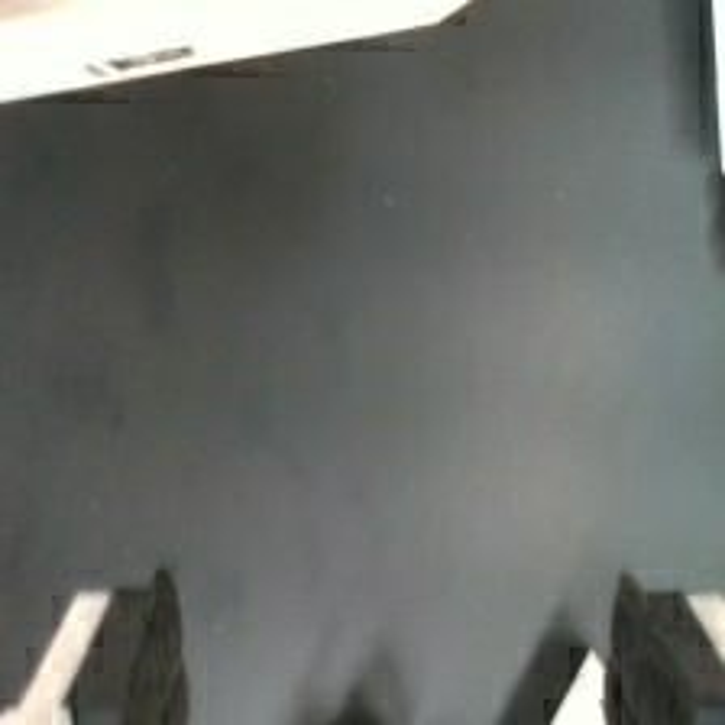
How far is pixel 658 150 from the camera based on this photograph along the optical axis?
177 millimetres

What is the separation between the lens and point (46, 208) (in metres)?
0.145

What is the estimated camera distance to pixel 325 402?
0.166 metres

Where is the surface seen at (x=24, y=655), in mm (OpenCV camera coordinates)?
(-106, 52, 158)

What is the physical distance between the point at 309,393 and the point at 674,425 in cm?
13.7

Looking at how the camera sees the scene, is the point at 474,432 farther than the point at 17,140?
Yes

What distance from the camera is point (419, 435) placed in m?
0.173

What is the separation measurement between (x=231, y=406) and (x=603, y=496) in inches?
5.30

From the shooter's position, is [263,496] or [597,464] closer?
[263,496]

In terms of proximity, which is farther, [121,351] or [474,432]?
[474,432]

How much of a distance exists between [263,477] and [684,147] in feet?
0.518

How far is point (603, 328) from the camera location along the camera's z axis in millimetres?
182

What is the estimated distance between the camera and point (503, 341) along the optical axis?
0.575 feet

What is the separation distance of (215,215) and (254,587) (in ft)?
0.226

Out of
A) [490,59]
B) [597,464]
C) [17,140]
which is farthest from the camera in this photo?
[597,464]

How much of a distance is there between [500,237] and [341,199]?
54 mm

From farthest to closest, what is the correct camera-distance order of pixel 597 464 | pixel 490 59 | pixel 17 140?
pixel 597 464 → pixel 490 59 → pixel 17 140

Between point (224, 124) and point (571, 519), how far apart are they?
142 millimetres

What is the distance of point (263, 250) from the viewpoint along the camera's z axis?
0.157m

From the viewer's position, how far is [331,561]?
0.566 feet

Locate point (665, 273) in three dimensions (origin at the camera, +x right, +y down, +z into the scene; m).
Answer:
(0.106, -0.017, 0.184)

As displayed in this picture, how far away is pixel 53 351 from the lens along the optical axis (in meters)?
0.149

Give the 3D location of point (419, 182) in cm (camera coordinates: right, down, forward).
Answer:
(1.6, -3.1, 16.4)
